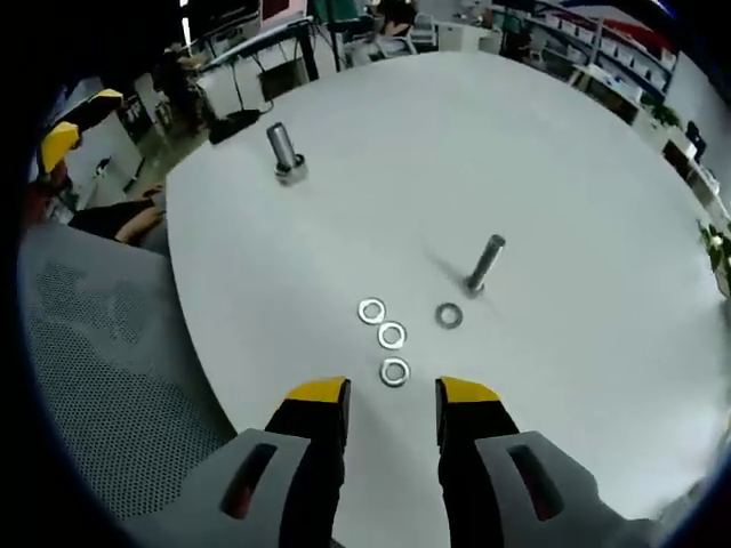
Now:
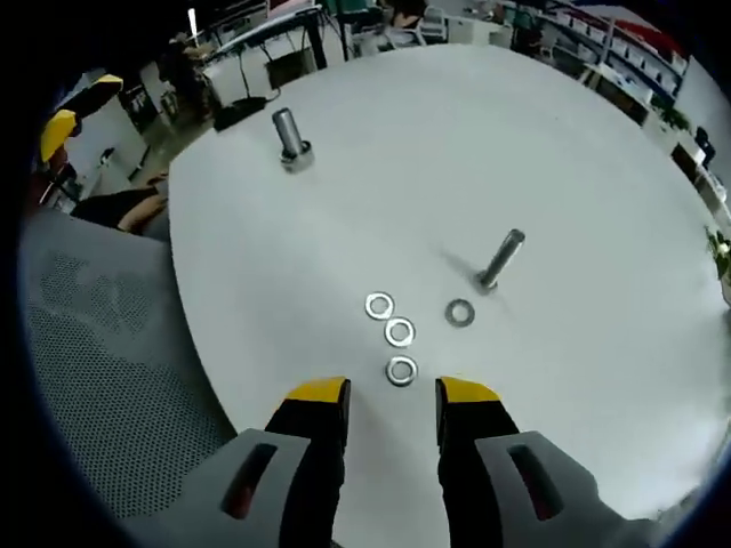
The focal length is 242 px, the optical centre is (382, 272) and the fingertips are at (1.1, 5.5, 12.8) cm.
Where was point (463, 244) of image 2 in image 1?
[452, 250]
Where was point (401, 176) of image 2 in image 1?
[391, 186]
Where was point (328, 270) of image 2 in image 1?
[322, 278]
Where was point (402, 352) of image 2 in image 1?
[394, 354]
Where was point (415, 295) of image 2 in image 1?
[406, 300]
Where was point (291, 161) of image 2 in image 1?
[286, 174]
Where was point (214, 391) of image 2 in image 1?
[214, 393]
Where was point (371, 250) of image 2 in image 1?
[363, 259]
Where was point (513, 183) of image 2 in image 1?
[500, 188]
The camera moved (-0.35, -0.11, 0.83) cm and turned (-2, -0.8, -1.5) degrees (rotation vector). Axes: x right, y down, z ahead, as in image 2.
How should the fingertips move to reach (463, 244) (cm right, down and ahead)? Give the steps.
Same point in image 1: (452, 250)
Lens distortion: small
Corrected for the turn = (452, 250) rotated by (2, 0.8, 1.5) degrees = (457, 243)
Parallax in x = 457 - 463 = -6 px, too small to triangulate
Depth by eye ≈ 17.0 cm
Right of the camera ≈ 5.9 cm
Down from the camera ≈ -2.0 cm
From the fingertips = (right, down, depth) - fingertips = (5.9, -2.0, 17.0) - (1.1, 5.5, 12.8) = (4.8, -7.5, 4.2) cm
Between the fingers? no
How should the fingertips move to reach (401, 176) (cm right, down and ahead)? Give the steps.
Same point in image 1: (391, 186)
Lens distortion: small
Corrected for the turn = (391, 186) rotated by (2, 0.8, 1.5) degrees = (397, 177)
Parallax in x = 397 - 401 = -4 px, too small to triangulate
Depth by eye ≈ 20.6 cm
Right of the camera ≈ 1.7 cm
Down from the camera ≈ -8.7 cm
From the fingertips = (right, down, depth) - fingertips = (1.7, -8.7, 20.6) - (1.1, 5.5, 12.8) = (0.6, -14.2, 7.8) cm
Between the fingers? no
